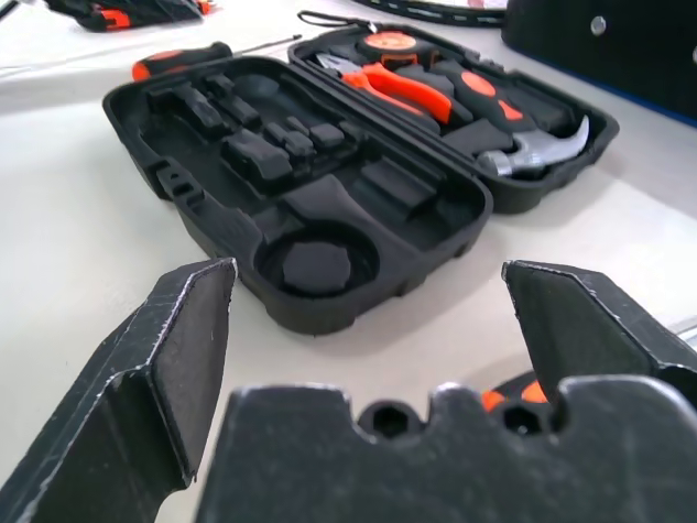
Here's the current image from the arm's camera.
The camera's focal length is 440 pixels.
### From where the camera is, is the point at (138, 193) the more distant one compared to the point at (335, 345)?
Yep

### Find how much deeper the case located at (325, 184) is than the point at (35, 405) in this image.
Around 6.9 cm

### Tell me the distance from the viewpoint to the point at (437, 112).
Around 31.7 cm

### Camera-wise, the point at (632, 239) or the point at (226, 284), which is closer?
The point at (226, 284)

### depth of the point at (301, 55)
Around 37.2 cm

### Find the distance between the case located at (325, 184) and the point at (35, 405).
Around 16.4 cm

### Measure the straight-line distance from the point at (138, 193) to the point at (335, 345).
Around 15.9 cm

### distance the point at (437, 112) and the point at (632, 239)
Around 15.2 cm

